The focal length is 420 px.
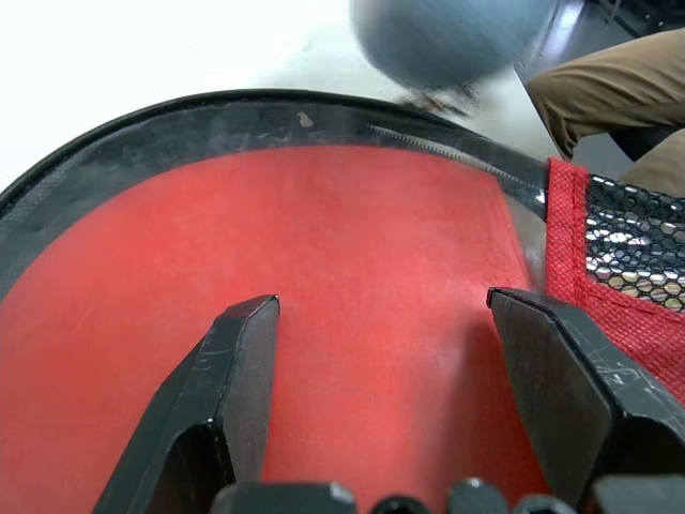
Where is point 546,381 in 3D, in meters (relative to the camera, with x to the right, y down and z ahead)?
(0.037, 0.022, 0.076)

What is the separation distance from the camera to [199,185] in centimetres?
14.0

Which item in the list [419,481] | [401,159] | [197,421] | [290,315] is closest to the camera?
[197,421]

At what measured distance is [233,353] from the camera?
0.071 metres

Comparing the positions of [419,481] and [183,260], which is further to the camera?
[183,260]

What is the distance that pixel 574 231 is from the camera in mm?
127

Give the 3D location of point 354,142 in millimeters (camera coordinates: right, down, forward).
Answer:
(5, -43, 156)

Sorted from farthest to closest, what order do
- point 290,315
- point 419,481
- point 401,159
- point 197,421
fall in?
point 401,159 > point 290,315 > point 419,481 > point 197,421

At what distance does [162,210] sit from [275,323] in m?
0.060

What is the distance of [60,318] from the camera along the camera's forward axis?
10.8 cm

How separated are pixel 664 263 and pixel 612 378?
0.267 feet

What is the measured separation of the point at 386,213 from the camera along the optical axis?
13.8 centimetres

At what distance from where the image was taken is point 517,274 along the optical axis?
0.124 m

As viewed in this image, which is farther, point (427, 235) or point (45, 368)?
point (427, 235)

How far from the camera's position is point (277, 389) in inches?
3.95

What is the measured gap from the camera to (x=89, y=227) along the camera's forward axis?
12.6cm

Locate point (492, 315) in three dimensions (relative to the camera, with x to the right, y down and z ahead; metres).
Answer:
(0.038, 0.014, 0.106)

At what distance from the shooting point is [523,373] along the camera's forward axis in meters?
0.086

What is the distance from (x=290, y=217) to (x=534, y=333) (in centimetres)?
8.1

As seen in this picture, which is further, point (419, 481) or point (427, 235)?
point (427, 235)

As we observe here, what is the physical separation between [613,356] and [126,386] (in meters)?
0.101

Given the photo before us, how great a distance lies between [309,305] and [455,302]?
0.040 metres

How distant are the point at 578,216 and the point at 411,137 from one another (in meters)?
0.063
